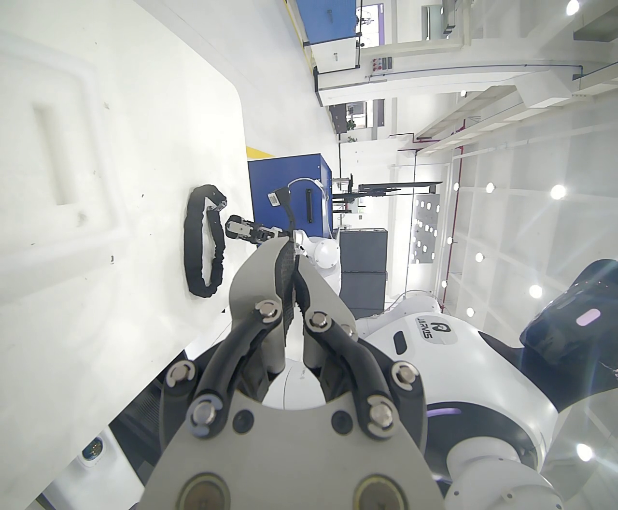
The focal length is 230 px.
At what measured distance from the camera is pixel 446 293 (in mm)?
6620

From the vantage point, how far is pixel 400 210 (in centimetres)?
648.5

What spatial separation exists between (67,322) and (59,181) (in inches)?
6.35

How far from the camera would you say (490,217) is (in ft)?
17.005

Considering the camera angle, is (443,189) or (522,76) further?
(443,189)

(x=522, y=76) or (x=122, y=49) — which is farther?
(x=522, y=76)

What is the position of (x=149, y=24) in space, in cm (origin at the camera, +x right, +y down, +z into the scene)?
(-24.6, -39.6, 35.1)

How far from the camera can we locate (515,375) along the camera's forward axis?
341 millimetres

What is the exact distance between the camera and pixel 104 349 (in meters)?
0.293

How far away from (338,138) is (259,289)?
7886 mm

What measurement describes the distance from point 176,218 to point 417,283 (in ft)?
24.859

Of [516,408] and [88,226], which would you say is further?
[516,408]

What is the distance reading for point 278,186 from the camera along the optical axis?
962 mm

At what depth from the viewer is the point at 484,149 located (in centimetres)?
538.2

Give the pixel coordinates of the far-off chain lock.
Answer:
[203, 242]

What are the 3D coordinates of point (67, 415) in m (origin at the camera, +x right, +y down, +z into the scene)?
(-0.265, 0.182, 0.242)

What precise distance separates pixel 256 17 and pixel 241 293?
3390 millimetres

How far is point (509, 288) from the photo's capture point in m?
4.592
